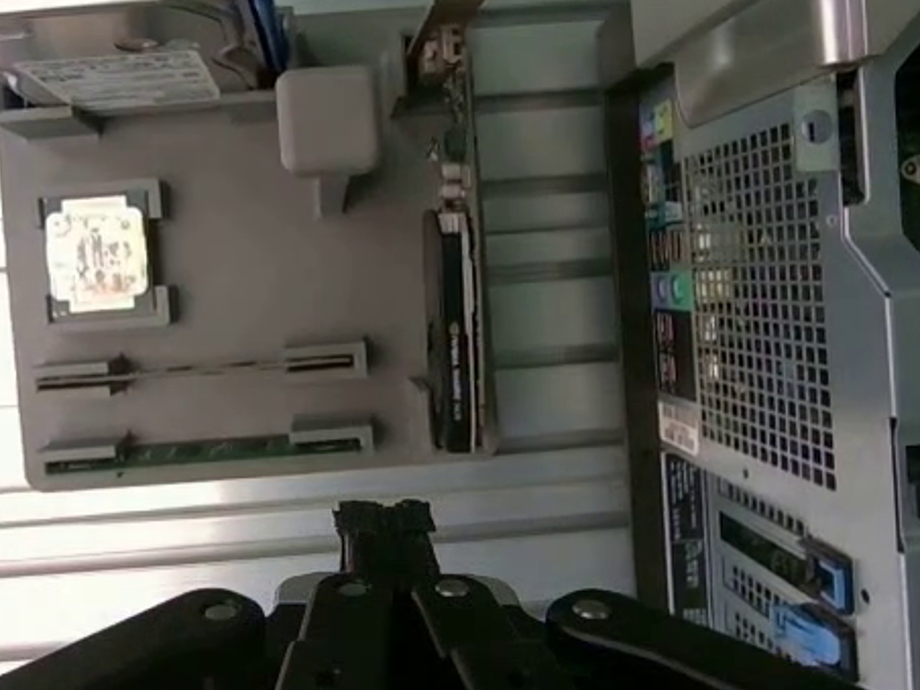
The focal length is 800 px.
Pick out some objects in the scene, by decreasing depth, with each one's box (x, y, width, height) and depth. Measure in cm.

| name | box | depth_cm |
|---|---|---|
| CPU processor chip | [45, 195, 106, 120] | 34.8 |
| gray plastic block | [275, 65, 106, 112] | 22.6 |

